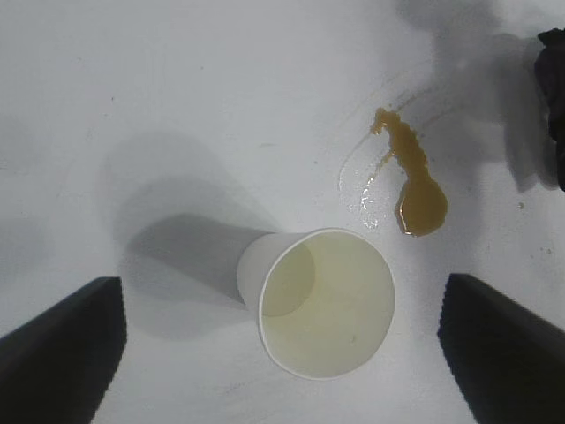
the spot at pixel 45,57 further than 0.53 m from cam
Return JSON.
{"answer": false}

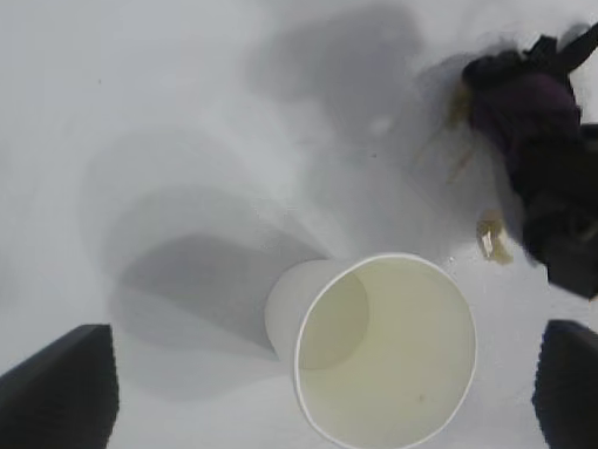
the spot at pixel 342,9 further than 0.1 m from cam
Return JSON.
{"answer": true}

